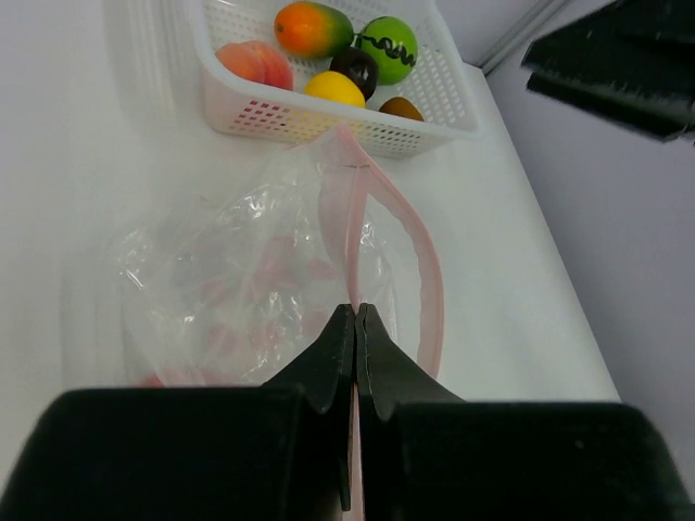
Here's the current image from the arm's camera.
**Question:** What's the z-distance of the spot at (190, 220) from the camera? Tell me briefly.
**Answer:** 37.3 centimetres.

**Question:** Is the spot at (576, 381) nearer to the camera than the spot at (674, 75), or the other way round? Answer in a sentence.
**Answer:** The spot at (674, 75) is the nearer one.

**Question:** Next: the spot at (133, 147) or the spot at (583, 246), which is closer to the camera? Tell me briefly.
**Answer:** the spot at (133, 147)

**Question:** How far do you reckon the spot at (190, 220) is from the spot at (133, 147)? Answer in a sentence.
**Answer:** I'd say 8.2 centimetres.

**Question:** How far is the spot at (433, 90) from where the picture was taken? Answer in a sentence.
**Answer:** Its depth is about 56.1 centimetres.

